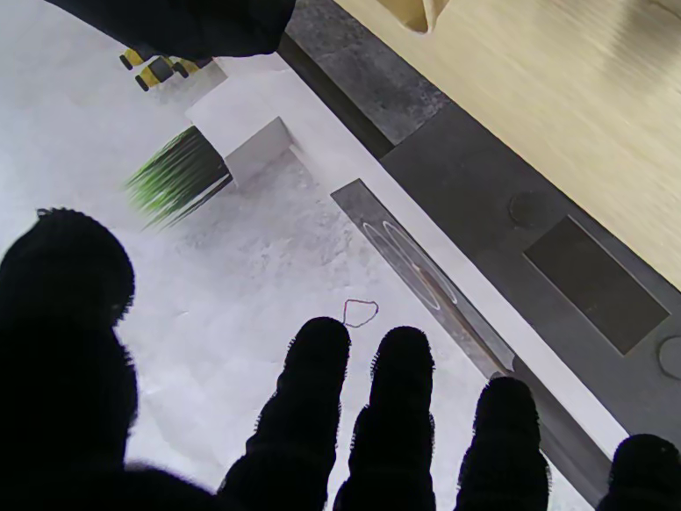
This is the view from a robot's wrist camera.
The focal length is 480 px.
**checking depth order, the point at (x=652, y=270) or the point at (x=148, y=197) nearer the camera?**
point at (x=652, y=270)

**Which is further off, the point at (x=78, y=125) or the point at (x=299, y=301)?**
point at (x=78, y=125)

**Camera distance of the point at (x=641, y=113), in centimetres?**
24.7

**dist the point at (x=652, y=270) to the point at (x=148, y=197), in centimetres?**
51.7

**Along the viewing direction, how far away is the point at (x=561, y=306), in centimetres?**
43.0

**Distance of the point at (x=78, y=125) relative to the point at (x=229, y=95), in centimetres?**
21.3

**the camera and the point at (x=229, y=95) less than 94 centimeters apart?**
Yes

